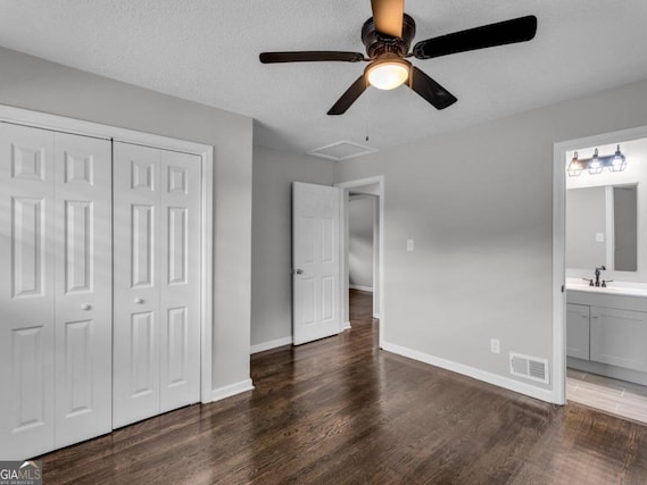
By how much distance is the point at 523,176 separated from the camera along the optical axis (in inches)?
112

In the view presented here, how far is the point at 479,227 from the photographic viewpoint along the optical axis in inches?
124

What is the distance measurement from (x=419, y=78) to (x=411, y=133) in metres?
1.77

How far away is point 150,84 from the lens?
7.94 feet

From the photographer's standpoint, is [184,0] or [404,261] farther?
[404,261]

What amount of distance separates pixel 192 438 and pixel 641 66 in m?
3.81

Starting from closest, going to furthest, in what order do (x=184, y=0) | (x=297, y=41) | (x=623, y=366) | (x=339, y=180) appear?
(x=184, y=0), (x=297, y=41), (x=623, y=366), (x=339, y=180)

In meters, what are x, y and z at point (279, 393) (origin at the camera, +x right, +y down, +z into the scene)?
(-0.38, 1.32, 2.93)

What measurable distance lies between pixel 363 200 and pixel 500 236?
5617 mm

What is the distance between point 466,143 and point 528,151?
0.58 m

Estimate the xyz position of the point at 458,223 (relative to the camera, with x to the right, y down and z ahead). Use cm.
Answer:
(136, -19, 331)

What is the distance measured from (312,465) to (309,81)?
247cm

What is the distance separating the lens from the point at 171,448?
2186 mm

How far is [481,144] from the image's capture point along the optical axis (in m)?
3.13

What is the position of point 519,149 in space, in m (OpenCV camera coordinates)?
(1.71, -0.82, 2.87)

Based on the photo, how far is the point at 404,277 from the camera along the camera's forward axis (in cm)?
379

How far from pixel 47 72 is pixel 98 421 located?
2.29m

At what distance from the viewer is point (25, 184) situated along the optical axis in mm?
2068

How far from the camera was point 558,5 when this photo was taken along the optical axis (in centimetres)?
155

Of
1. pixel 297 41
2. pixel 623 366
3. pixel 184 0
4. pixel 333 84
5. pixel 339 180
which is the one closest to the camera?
pixel 184 0

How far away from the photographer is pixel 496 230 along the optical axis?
9.94ft

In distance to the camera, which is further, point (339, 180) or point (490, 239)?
point (339, 180)
